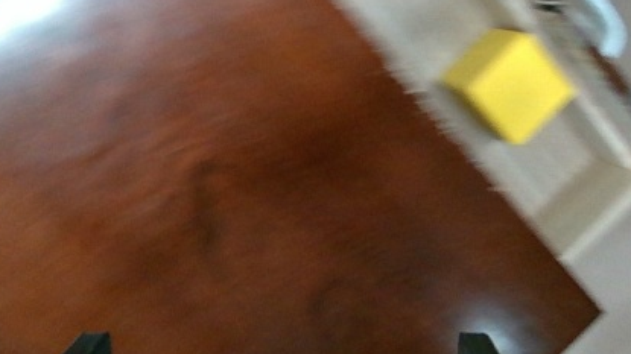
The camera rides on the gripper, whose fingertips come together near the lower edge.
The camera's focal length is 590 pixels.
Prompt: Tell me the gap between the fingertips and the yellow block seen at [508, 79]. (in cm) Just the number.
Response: 24.0

